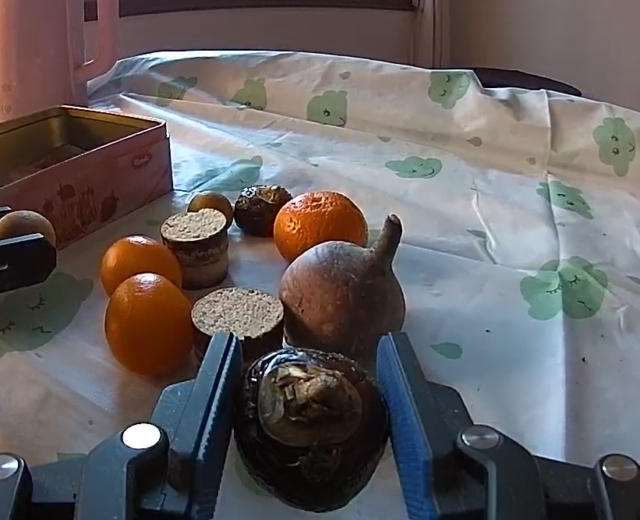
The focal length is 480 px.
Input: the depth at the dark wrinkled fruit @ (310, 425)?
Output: 10cm
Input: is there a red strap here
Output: No
